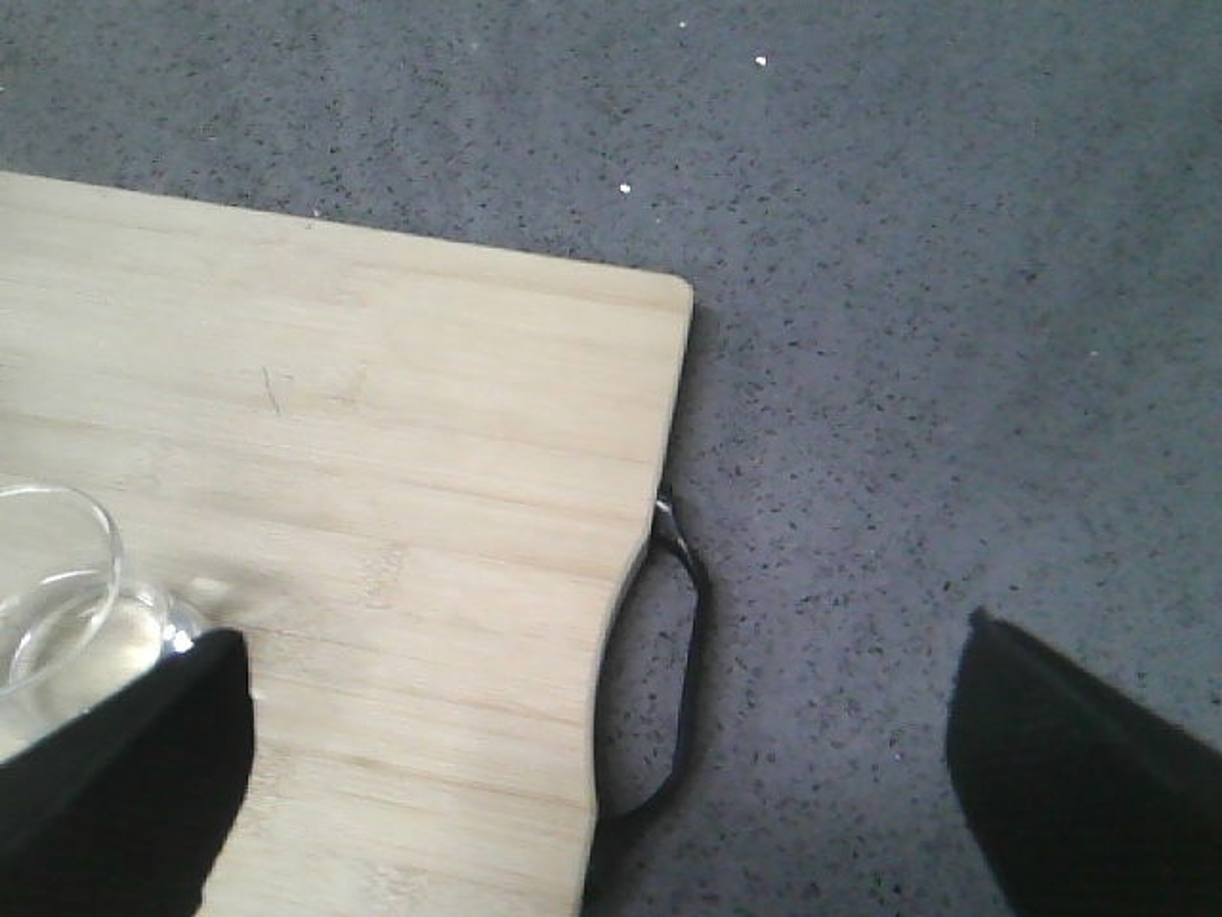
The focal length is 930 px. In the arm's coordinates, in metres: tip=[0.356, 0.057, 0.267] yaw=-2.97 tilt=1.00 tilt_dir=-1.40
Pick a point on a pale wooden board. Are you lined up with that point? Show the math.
Pale wooden board: pixel (379, 444)
Spot straight below the gripper: (630, 914)
Offset right in the picture ≈ -0.071 m
Offset up in the picture ≈ 0.125 m
Picture right, in the arm's axes = (cos(yaw), sin(yaw)) = (cos(-2.97), sin(-2.97)) = (-0.985, -0.171)
Picture up, in the arm's axes = (-sin(yaw), cos(yaw)) = (0.171, -0.985)
Move = offset right · picture right + offset up · picture up = -0.071 · (-0.985, -0.171) + 0.125 · (0.171, -0.985) = (0.091, -0.111) m
Goal = tip + move = (0.356, 0.057) + (0.091, -0.111) = (0.447, -0.054) m
Length of the move = √(0.091² + (-0.111)²) = 0.144 m
Lined up (within 0.02 m)? 0.144 ≥ 0.02, so no
